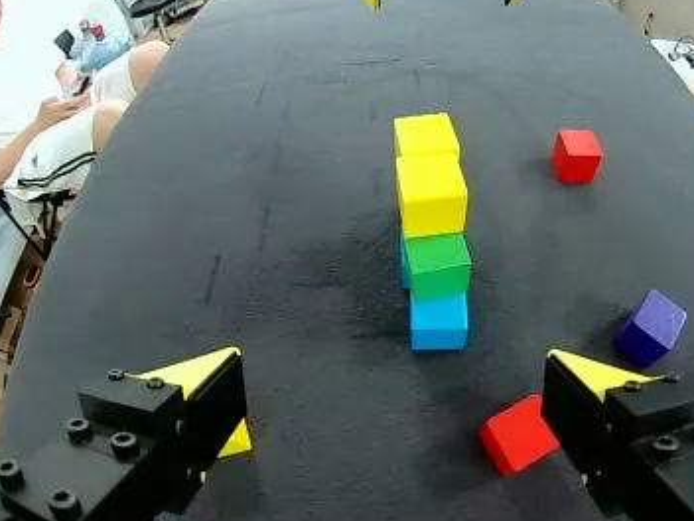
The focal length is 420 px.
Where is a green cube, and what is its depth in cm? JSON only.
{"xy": [440, 263], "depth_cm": 20.0}
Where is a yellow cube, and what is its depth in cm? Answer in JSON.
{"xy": [432, 190], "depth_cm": 19.3}
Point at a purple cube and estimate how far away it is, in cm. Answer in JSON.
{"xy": [655, 324], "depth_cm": 19.6}
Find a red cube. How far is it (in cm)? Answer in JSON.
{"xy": [576, 154], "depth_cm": 28.8}
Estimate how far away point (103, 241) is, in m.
0.29
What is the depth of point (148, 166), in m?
0.35
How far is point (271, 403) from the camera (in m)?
0.21
